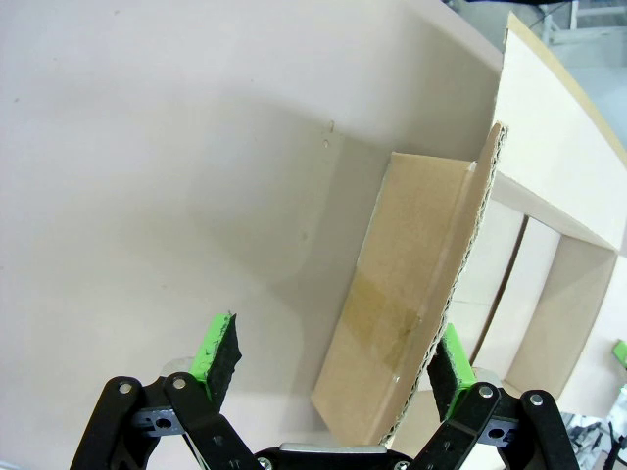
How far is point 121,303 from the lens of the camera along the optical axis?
0.248 metres

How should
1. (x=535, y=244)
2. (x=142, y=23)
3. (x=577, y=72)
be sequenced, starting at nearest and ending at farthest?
(x=142, y=23) < (x=535, y=244) < (x=577, y=72)

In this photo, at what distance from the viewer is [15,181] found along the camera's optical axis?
19.4 centimetres

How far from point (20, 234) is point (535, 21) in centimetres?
213.2

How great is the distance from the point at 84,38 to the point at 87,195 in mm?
117

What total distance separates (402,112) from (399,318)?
17.8 cm

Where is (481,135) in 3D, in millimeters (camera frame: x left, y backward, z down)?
(-179, -339, -111)

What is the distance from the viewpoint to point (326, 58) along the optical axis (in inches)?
10.24

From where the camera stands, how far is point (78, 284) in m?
0.231

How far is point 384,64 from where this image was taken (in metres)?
0.279

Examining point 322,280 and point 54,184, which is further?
point 322,280

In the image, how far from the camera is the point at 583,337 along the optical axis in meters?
0.376

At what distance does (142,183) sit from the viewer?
0.234m

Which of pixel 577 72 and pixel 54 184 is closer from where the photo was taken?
pixel 54 184

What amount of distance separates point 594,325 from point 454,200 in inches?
13.90

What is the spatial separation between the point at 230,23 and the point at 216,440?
26.2cm

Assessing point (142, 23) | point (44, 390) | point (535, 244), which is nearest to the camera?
point (142, 23)

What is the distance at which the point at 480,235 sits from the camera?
1.211 feet

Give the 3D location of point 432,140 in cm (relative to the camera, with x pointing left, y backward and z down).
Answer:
(-11.3, -31.7, -9.5)

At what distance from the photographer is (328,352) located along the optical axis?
0.327 m

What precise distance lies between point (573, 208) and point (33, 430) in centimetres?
56.5

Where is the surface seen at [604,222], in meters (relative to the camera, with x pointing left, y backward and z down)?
(-0.334, -0.310, -0.020)

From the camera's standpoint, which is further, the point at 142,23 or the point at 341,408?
the point at 341,408
